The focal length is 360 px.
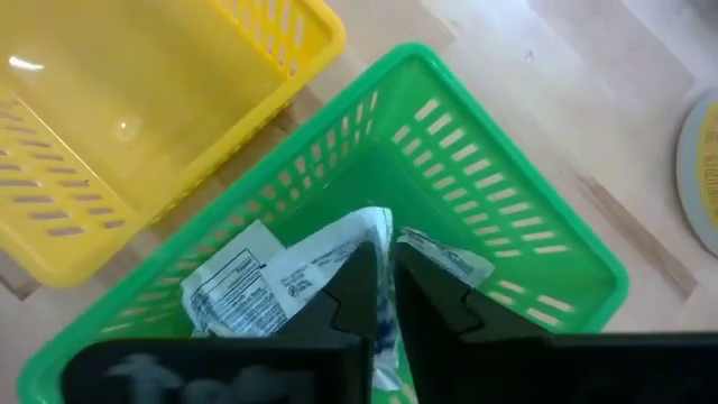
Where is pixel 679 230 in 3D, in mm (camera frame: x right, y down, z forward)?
(173, 16, 194)

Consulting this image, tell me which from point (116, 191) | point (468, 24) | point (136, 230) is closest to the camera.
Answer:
point (136, 230)

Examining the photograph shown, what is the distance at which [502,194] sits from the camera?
0.448 feet

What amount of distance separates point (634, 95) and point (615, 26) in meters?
0.040

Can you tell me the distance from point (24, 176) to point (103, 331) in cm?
5.9

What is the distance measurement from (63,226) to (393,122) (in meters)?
0.123

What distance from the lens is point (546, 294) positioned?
14.2 centimetres

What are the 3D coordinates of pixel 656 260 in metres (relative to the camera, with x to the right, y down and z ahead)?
(0.158, 0.031, 0.191)

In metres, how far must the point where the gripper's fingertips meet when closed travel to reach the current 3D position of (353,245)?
0.013

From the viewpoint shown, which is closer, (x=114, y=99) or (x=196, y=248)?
(x=196, y=248)

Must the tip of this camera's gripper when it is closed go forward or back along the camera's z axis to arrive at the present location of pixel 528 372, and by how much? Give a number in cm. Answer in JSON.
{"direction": "back", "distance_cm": 6.6}

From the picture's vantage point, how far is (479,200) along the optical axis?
150mm

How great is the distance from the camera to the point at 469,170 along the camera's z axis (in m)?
0.141

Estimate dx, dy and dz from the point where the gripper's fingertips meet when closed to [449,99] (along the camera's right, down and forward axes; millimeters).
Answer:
(20, -53, 14)

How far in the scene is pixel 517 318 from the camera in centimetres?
6.5

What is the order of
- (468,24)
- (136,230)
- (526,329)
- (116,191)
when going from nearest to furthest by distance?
(526,329)
(136,230)
(116,191)
(468,24)

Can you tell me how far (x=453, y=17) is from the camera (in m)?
0.186

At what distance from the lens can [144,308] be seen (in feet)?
0.384

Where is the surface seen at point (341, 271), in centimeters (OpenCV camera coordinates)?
(-0.4, 1.6, 8.6)

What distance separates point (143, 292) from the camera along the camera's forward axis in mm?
106

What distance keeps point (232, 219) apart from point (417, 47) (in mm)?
81

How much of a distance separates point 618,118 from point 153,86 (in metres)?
0.232

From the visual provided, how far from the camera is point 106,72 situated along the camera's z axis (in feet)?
0.512

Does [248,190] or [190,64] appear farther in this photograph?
[190,64]

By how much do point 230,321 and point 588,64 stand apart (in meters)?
0.214

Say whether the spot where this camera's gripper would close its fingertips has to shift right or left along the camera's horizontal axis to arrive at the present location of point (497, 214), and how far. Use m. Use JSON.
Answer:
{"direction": "right", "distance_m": 0.046}
